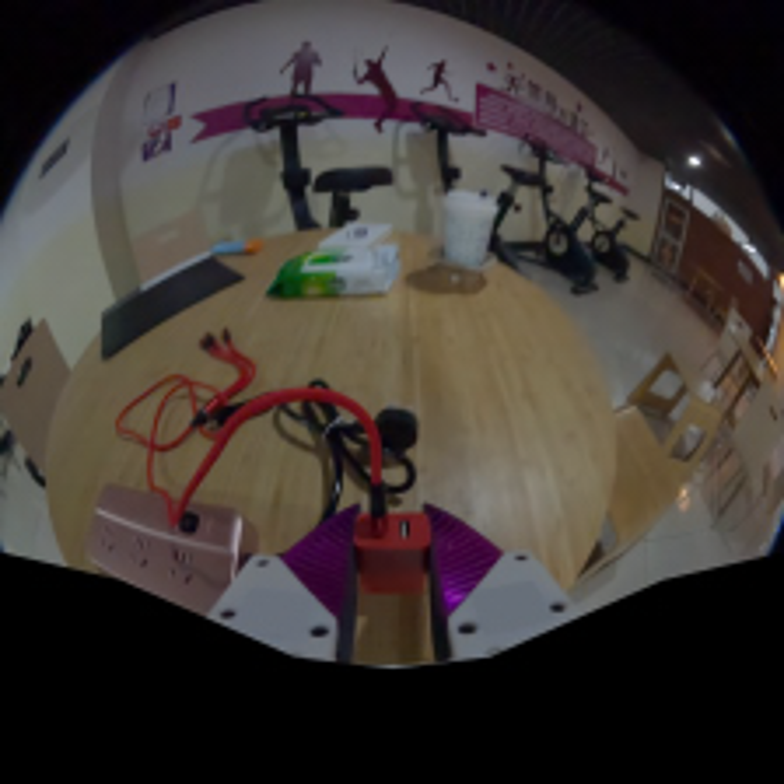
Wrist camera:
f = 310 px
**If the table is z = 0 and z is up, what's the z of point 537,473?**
about 0 mm

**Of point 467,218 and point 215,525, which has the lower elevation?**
point 215,525

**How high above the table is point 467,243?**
about 76 mm

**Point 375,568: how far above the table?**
about 62 mm

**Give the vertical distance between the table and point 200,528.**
about 34 mm

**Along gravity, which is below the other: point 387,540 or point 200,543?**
point 200,543

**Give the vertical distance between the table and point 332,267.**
about 38 mm

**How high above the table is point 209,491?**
about 0 mm

